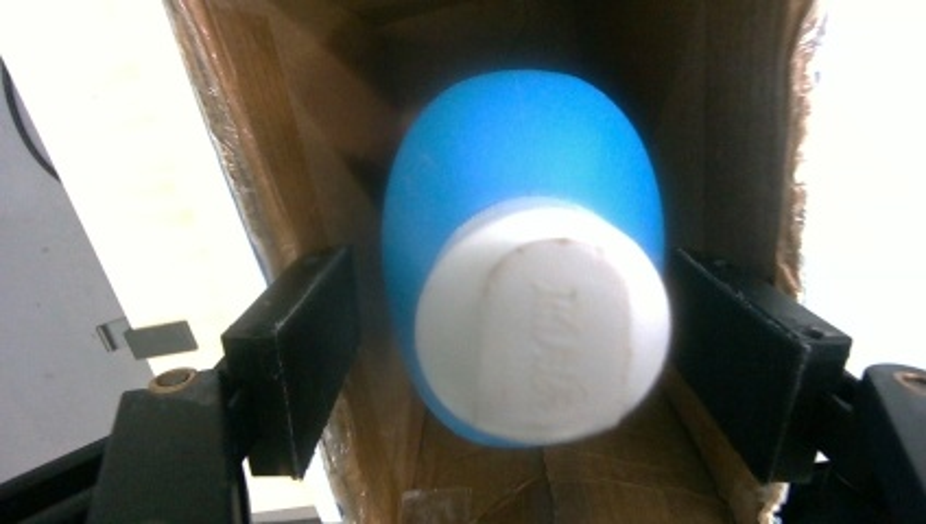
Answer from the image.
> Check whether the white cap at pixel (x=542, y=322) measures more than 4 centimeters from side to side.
No.
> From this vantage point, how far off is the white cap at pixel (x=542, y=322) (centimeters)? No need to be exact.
5 centimeters.
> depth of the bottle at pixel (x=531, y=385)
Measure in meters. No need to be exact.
0.05 meters.
